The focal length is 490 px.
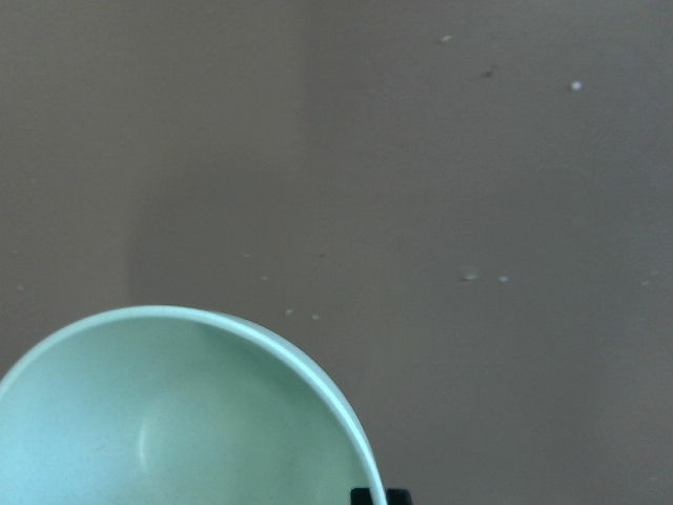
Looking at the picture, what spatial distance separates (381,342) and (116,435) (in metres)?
0.125

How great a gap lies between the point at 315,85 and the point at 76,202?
0.160 m

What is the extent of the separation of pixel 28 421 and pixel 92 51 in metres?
0.209

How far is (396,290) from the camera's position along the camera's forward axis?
0.241 meters

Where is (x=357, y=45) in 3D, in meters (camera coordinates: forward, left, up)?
(0.239, -0.009, 0.101)

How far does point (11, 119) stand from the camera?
297 millimetres

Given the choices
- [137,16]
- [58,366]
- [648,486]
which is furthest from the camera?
[137,16]

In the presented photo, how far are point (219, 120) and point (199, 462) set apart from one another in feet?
0.554

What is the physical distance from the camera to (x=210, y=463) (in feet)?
0.609

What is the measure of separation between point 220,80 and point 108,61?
72 mm

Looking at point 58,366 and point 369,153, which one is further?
point 369,153

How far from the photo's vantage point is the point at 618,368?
217 millimetres

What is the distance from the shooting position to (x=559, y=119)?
0.217m

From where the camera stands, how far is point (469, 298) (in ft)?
0.763

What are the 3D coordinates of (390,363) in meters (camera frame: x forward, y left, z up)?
(0.244, -0.027, -0.057)

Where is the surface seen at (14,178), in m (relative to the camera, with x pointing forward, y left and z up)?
(0.299, 0.200, 0.045)

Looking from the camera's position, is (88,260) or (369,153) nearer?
(369,153)

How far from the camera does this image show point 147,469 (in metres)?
0.182

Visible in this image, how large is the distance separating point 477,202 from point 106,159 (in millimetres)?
208

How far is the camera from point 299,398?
0.640 ft

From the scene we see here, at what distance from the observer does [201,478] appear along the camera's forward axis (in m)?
0.185

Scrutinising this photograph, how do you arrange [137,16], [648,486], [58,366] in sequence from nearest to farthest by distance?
[58,366], [648,486], [137,16]
